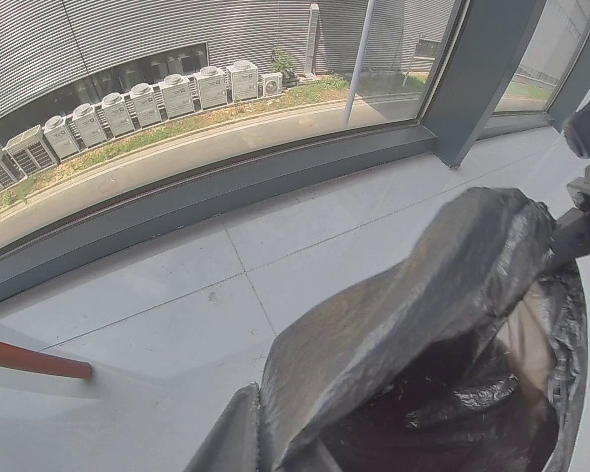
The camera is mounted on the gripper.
how far behind the point at (82, 404), depth-wise, is the point at (379, 44)? Round it. Write numbers in words. Answer: Twenty centimetres
how far behind the point at (52, 99), depth-wise, is the point at (175, 251)? Round it. Write numbers in words. Answer: Twenty centimetres
how far behind the point at (101, 88), depth-wise, is the point at (127, 320)? Round it. Write numbers in words. Answer: Seven centimetres
